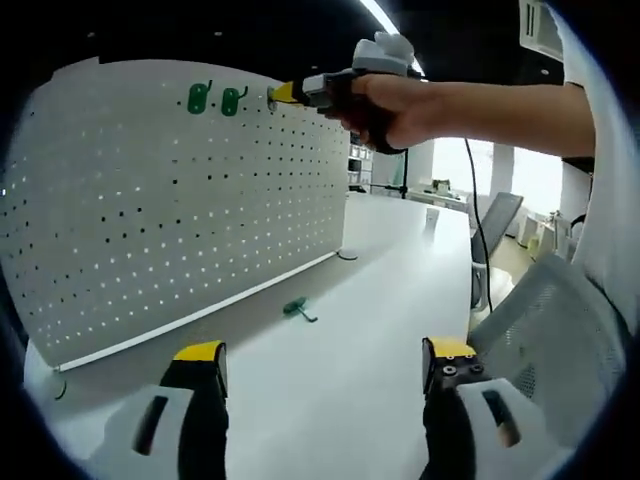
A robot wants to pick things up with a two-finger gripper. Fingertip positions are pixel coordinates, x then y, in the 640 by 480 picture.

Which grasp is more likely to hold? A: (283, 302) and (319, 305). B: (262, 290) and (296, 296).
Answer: A

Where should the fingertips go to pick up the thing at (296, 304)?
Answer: [[280, 305], [311, 311]]

